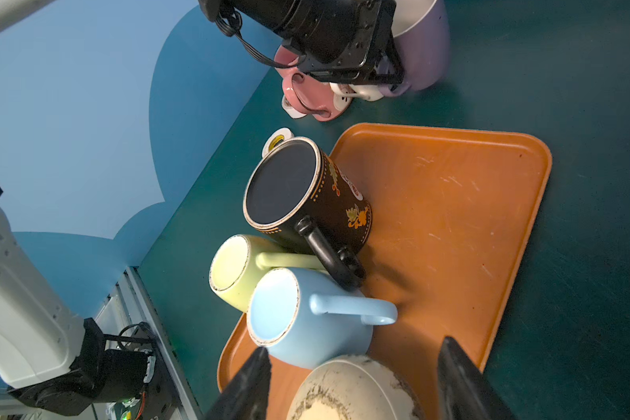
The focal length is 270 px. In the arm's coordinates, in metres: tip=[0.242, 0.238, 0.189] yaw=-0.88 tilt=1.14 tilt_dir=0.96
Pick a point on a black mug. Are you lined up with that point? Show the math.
Black mug: at (287, 185)
Where the gripper would land if lowered straight down: (446, 389)
Error right in the image ≈ -0.097 m
Error up in the image ≈ 0.159 m
Image right, in the arm's axes = (cos(yaw), sin(yaw)) = (cos(-0.88), sin(-0.88)) = (0.637, -0.771)
Image up, in the arm's axes = (-sin(yaw), cos(yaw)) = (0.771, 0.637)
Move = error right · image right + error up · image up = -0.097 · (0.637, -0.771) + 0.159 · (0.771, 0.637) = (0.061, 0.176) m
Target = tip + move = (0.242, 0.238) + (0.061, 0.176) = (0.303, 0.414) m
Length of the move = √(0.061² + 0.176²) = 0.186 m
Lined up (within 0.02 m)? 0.186 ≥ 0.02, so no
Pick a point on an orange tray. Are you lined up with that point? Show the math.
Orange tray: at (471, 203)
Where the gripper would land if lowered straight down: (446, 389)
Error right in the image ≈ 0.059 m
Error up in the image ≈ 0.153 m
Image right, in the arm's axes = (cos(yaw), sin(yaw)) = (cos(-0.88), sin(-0.88)) = (0.637, -0.771)
Image up, in the arm's axes = (-sin(yaw), cos(yaw)) = (0.771, 0.637)
Move = error right · image right + error up · image up = 0.059 · (0.637, -0.771) + 0.153 · (0.771, 0.637) = (0.156, 0.052) m
Target = tip + move = (0.242, 0.238) + (0.156, 0.052) = (0.398, 0.290) m
Length of the move = √(0.156² + 0.052²) = 0.164 m
Lined up (within 0.02 m)? 0.164 ≥ 0.02, so no
